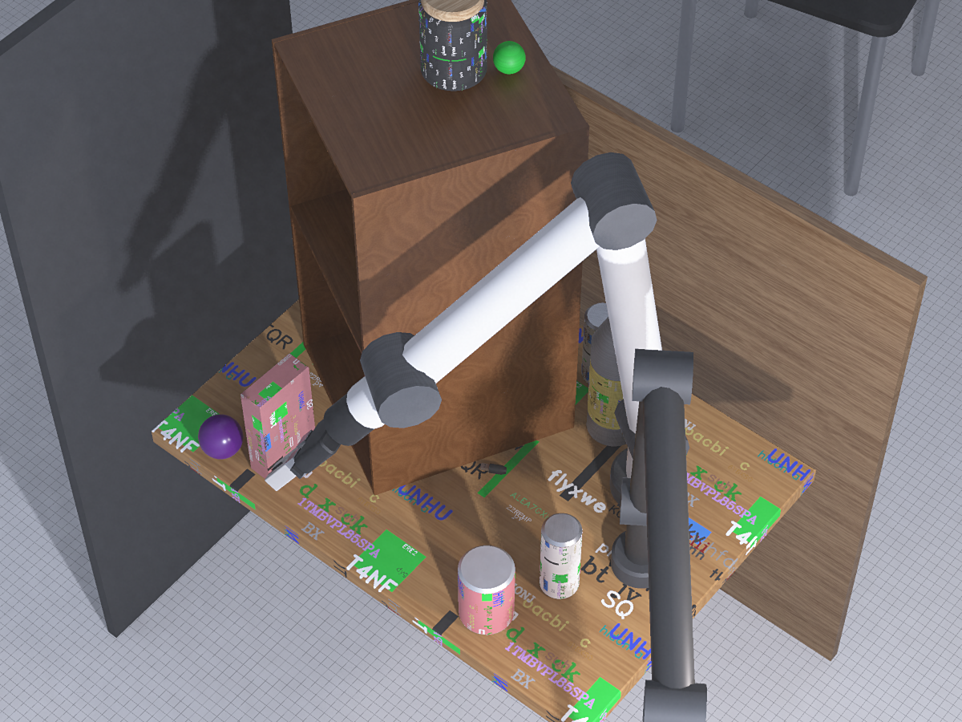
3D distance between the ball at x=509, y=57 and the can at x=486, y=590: 0.7 m
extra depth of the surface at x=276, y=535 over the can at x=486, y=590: 1.1 m
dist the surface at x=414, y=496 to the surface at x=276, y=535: 0.9 m
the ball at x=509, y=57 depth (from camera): 2.7 m
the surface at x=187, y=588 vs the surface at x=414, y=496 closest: The surface at x=414, y=496
